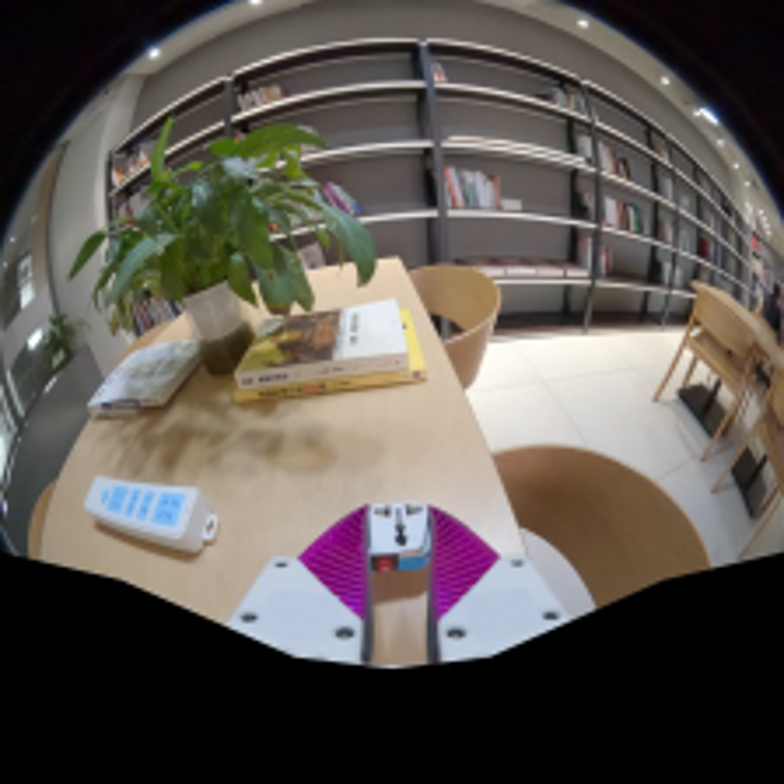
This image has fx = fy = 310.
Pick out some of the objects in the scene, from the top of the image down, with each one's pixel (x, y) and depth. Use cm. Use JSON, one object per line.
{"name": "white book", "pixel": [484, 187], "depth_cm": 142.6}
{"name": "wooden chair", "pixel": [463, 295], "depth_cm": 76.7}
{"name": "white book", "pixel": [365, 337], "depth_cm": 36.1}
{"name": "white book", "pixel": [148, 376], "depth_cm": 38.1}
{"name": "yellow book", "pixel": [348, 383], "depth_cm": 34.3}
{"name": "wooden table", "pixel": [278, 474], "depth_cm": 25.9}
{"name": "wooden chair", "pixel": [621, 533], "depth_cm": 22.4}

